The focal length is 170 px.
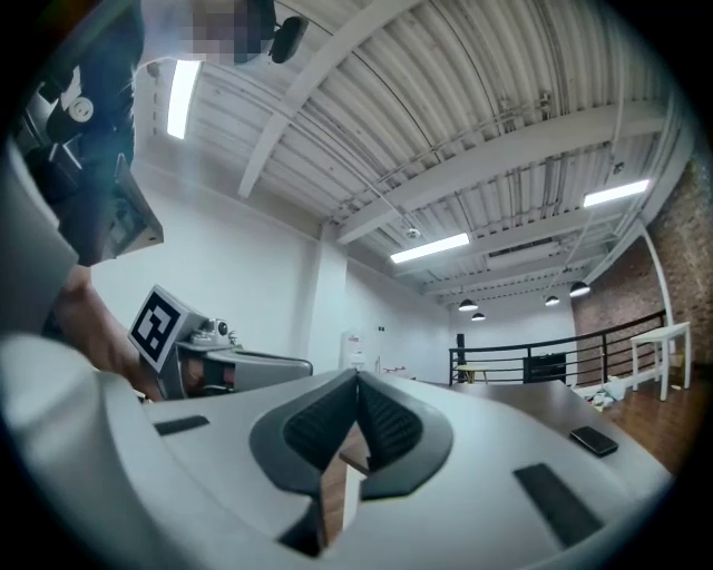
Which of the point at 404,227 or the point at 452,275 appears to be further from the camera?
the point at 452,275

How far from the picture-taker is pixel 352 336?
2776mm

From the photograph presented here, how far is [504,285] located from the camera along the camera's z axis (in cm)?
451.3

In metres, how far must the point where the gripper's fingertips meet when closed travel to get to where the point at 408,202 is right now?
2.190

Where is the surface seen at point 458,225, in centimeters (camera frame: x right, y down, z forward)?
(188.3, -104.7, 268.4)

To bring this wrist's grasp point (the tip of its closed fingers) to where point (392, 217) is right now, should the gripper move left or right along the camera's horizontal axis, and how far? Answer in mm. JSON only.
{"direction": "right", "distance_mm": 524}

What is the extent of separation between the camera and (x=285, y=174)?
1.993 m

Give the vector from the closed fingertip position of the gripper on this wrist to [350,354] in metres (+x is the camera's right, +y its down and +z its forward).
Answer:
(-0.074, 1.139, 2.532)

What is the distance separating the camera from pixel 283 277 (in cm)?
239.2

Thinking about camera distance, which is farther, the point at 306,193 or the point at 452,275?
the point at 452,275

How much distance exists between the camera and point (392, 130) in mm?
1394

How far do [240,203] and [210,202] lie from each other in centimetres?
43.7

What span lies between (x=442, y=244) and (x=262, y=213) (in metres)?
2.692

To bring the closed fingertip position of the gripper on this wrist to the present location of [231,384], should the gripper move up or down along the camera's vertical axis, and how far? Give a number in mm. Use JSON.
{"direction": "down", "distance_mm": 46}

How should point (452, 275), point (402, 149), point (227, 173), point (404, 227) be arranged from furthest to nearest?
1. point (452, 275)
2. point (404, 227)
3. point (227, 173)
4. point (402, 149)

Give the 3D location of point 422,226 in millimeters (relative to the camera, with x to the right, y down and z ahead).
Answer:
(1230, -1025, 2841)

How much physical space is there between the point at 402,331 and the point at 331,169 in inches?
153.86

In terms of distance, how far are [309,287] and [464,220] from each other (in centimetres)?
289.9

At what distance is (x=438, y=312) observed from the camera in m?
5.876

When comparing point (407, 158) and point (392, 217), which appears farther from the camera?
point (392, 217)

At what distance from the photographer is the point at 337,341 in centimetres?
250.5

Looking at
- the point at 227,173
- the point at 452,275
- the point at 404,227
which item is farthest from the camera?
the point at 452,275

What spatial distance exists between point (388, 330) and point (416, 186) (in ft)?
10.006

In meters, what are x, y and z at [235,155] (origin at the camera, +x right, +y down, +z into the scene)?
(-1.584, -1.691, 1.609)

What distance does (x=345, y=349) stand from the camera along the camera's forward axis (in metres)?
2.709

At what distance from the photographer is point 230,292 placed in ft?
6.051

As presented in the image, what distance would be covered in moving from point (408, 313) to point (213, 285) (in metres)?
4.409
